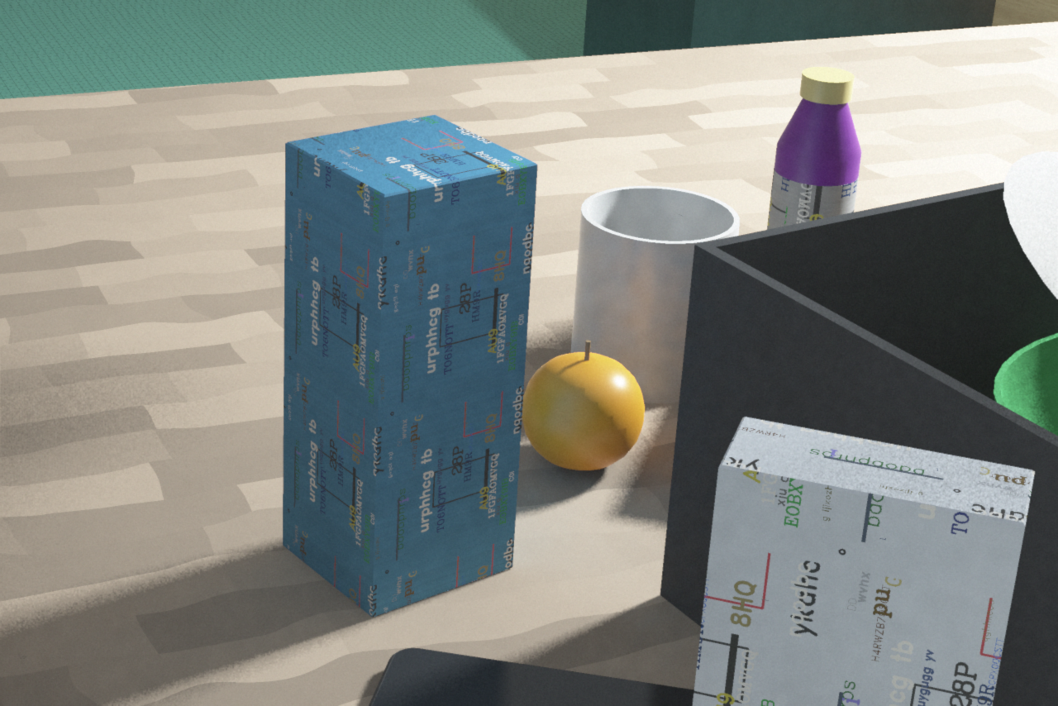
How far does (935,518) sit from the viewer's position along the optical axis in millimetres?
616

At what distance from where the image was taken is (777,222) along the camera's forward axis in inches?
46.46

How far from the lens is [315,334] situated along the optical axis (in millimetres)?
861

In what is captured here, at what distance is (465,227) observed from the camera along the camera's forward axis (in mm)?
827

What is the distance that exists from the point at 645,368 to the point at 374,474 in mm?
266

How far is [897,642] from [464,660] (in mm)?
249

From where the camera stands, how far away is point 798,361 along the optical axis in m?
0.79

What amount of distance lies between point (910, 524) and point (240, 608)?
0.36 metres

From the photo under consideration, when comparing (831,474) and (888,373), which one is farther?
(888,373)

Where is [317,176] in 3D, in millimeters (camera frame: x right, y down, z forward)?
(-87, -73, 831)

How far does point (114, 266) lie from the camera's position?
47.75 inches

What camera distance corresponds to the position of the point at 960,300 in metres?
0.94

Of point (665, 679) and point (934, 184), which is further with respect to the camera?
point (934, 184)

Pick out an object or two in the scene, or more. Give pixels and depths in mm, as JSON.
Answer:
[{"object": "mug", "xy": [642, 278], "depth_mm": 1056}]

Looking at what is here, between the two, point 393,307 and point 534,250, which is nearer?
point 393,307

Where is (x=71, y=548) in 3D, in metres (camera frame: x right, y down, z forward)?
(-0.208, 0.089, 0.915)

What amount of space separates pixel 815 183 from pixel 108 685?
20.84 inches

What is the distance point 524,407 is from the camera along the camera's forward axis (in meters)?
1.00
